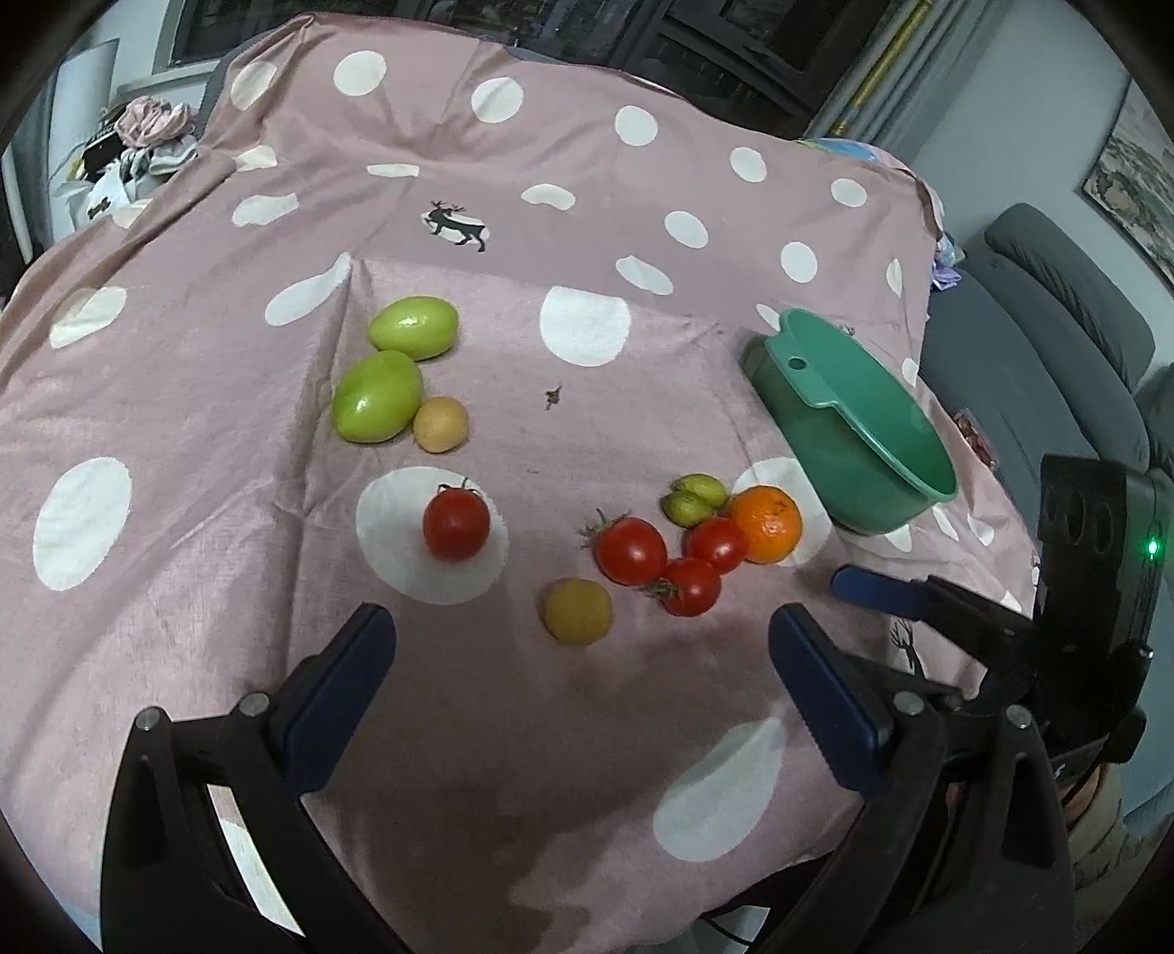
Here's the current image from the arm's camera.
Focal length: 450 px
Planning a pinch grasp: is the dark red tomato at (629, 551) narrower than the 10 mm finger gap?
1: Yes 2: No
Answer: 2
Depth check: which is nearer the camera, the green bowl at (870, 452) or the dark red tomato at (629, 551)?
1: the dark red tomato 2: the green bowl
Answer: 1
i need the depth for the orange fruit at (768, 514)
1: 126 mm 2: 223 mm
Answer: 2
How far is the orange fruit at (768, 514) to the dark red tomato at (629, 551)?
1: 55 mm 2: 129 mm 3: 85 mm
Answer: 3
